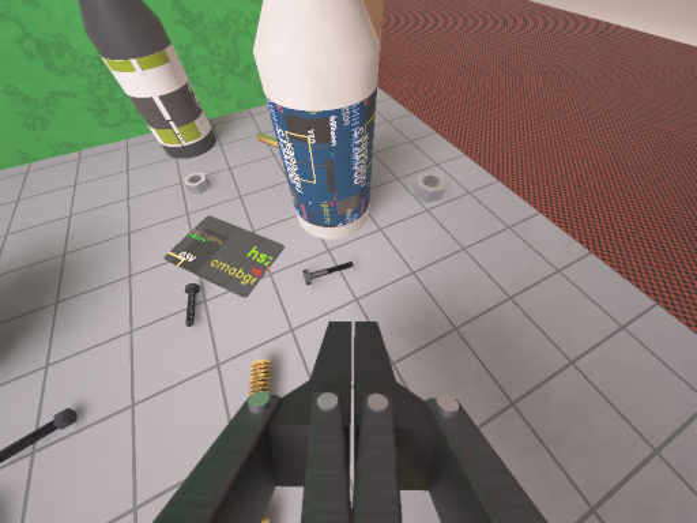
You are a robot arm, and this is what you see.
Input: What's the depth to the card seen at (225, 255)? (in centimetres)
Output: Approx. 21.0 cm.
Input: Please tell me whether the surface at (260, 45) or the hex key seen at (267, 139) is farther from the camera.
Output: The hex key seen at (267, 139).
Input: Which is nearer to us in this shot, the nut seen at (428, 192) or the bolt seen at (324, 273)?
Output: The bolt.
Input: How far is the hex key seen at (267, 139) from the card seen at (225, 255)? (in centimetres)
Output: Approx. 15.9 cm.
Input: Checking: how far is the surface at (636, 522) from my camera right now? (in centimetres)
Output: Approx. 12.0 cm.
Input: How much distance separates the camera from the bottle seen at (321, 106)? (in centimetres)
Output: Approx. 12.9 cm.
